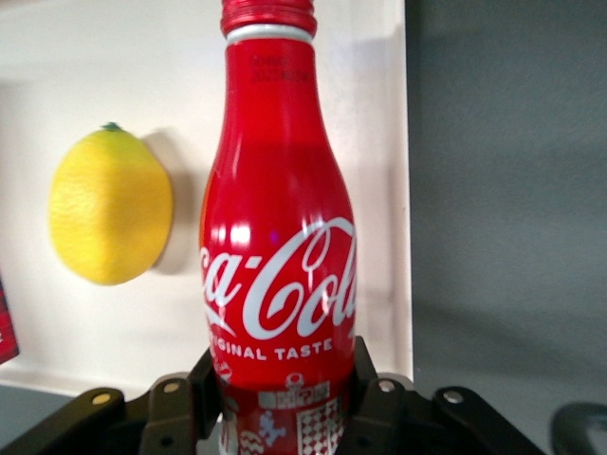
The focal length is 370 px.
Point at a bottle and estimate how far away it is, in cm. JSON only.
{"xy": [280, 238], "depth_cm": 9.8}
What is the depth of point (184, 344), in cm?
23.4
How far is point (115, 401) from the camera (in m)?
0.10
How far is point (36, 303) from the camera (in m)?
0.26
